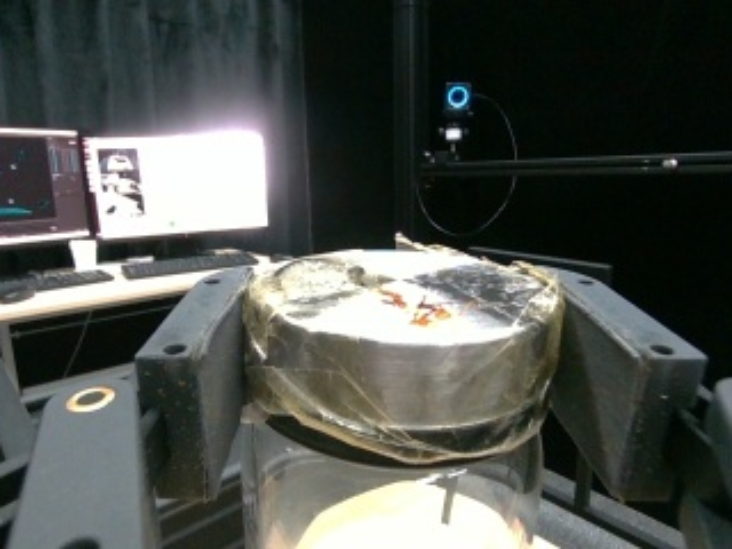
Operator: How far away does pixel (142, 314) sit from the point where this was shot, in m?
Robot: I'd estimate 1.705 metres.
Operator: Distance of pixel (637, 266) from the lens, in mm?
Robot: Roughly 1098 millimetres.
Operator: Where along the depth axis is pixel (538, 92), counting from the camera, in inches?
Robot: Estimated at 49.9 inches.
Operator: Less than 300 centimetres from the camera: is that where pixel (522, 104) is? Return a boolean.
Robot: True
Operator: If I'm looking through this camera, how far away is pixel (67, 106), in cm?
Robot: Roughly 179.8 centimetres.
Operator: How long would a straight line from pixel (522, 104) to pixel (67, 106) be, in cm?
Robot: Just about 160.9 centimetres.
